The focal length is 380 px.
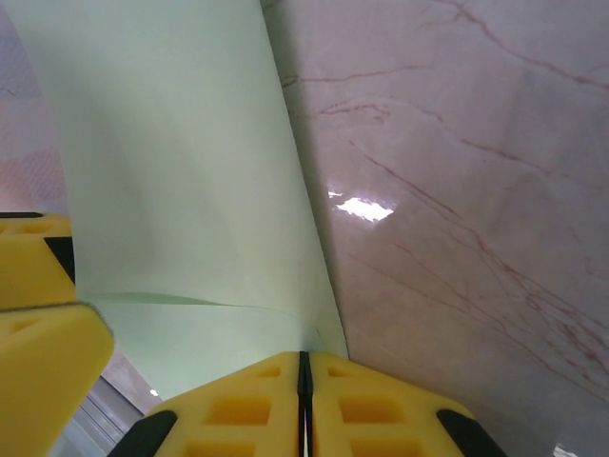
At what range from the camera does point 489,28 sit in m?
0.046

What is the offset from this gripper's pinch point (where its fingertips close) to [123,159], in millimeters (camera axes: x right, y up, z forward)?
(-51, 55, 11)

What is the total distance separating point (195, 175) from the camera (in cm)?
8.7

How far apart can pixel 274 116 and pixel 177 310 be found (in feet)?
0.252

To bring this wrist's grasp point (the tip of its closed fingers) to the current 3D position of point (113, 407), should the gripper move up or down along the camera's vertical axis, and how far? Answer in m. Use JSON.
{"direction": "down", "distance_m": 0.074}

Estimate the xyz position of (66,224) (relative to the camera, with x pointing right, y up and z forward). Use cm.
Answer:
(-8.3, 0.2, 13.2)

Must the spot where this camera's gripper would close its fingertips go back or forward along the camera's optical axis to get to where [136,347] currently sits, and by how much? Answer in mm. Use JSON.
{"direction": "forward", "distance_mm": 55}

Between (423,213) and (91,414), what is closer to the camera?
(423,213)

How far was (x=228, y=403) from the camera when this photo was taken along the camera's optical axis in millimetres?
69

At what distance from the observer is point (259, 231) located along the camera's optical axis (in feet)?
0.272

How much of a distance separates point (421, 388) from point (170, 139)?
0.076 meters

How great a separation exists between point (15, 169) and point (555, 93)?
0.658ft

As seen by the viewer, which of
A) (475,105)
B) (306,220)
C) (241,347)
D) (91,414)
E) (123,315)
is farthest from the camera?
(91,414)

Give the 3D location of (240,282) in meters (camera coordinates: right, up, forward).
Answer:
(-0.015, -0.013, 0.094)

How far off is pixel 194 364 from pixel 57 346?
0.056 m

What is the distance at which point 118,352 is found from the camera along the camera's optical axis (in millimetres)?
180

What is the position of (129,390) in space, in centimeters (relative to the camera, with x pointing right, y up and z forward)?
(-8.8, -8.4, 19.3)

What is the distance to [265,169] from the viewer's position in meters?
0.075

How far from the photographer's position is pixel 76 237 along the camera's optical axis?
0.407 feet

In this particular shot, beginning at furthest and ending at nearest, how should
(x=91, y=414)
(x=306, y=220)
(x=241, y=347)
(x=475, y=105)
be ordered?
1. (x=91, y=414)
2. (x=241, y=347)
3. (x=306, y=220)
4. (x=475, y=105)

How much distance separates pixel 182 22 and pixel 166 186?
0.039 metres

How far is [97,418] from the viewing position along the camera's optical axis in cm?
26.4

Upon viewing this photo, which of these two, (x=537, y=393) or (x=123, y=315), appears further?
(x=123, y=315)

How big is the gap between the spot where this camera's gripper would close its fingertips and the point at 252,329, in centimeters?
1.8

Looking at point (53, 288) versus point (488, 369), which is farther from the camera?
point (53, 288)

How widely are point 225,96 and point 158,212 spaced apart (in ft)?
0.145

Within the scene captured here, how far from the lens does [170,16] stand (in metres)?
0.074
